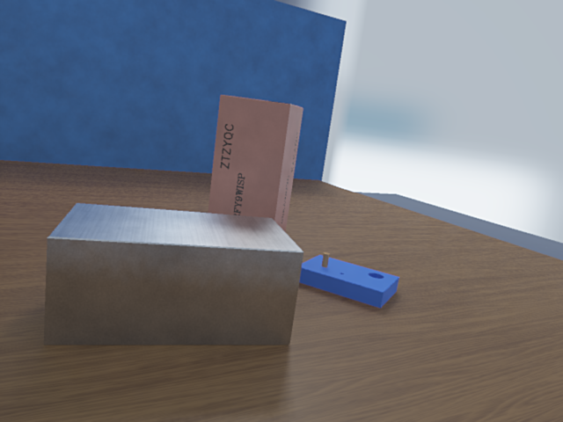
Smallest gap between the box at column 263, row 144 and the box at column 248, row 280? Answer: Around 5 cm
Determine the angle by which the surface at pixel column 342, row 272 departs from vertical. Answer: Around 90°
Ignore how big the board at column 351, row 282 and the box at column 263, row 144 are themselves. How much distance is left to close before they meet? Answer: Around 3 cm
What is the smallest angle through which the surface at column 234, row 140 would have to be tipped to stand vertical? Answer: Around 0°
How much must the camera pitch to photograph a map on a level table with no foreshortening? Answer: Around 79°
